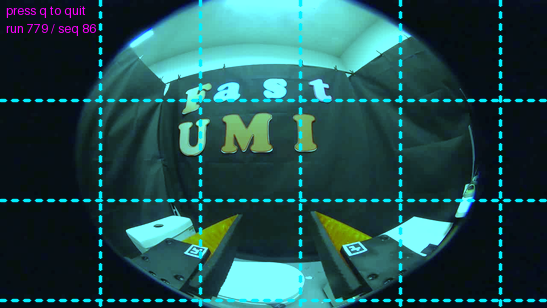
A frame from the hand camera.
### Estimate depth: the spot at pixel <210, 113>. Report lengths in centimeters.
122.0cm.

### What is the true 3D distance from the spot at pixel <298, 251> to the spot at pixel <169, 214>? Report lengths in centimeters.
142.7cm.

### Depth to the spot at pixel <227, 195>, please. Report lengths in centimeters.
116.2cm.

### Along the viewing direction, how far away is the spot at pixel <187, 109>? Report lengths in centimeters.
124.9cm.

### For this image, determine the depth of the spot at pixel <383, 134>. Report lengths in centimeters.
103.1cm.

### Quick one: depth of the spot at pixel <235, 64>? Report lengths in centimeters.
137.5cm.

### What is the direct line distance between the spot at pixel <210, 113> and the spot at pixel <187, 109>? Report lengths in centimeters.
36.5cm.

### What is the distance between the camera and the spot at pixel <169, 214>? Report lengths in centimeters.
103.4cm.

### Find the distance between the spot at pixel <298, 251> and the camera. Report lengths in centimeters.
112.4cm.

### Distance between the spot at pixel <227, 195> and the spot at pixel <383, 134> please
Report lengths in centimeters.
159.1cm.

